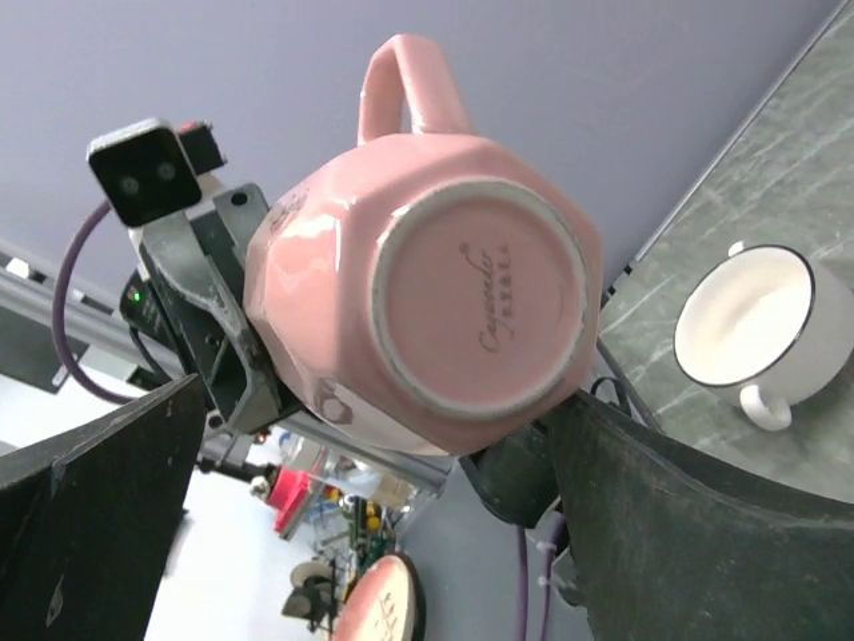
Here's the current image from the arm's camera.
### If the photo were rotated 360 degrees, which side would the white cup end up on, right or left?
Right.

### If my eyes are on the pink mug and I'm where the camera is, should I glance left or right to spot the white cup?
Right.

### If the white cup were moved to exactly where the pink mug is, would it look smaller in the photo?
No.

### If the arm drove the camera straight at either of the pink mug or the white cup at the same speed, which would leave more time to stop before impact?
The white cup.

